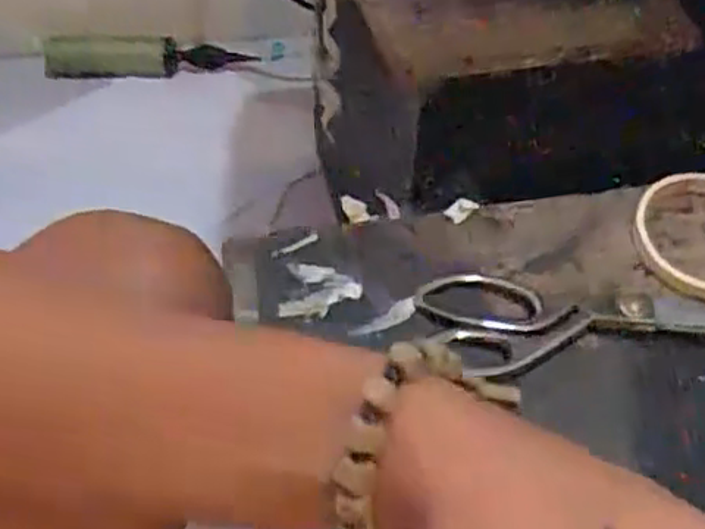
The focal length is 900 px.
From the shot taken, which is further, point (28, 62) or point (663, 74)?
point (28, 62)

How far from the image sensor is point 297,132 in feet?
4.166

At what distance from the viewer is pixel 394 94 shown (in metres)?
0.785

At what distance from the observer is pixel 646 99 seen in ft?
2.116

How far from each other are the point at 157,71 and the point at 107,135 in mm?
142

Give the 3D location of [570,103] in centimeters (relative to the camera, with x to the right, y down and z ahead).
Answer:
(16.3, -12.0, 66.4)

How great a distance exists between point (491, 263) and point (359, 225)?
3.43 inches

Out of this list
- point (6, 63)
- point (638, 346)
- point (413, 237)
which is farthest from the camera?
point (6, 63)

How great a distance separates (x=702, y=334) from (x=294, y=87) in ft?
2.639

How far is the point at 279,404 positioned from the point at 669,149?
505 mm

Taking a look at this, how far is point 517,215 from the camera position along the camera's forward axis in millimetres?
584

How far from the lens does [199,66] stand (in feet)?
4.052

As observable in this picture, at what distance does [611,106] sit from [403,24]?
16.8 cm

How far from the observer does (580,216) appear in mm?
573

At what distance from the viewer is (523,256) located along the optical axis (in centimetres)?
57.4

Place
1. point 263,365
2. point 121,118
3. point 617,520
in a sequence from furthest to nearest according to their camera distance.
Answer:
1. point 121,118
2. point 263,365
3. point 617,520

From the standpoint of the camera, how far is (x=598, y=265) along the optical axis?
0.562 metres

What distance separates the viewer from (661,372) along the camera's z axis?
0.511 m

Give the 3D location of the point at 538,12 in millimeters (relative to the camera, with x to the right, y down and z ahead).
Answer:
(125, -169, 595)

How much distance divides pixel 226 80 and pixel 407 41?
0.608 metres

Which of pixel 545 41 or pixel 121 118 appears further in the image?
pixel 121 118

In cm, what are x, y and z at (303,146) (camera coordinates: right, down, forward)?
(-7.0, -16.8, 127.5)

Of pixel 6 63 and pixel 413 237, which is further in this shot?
pixel 6 63
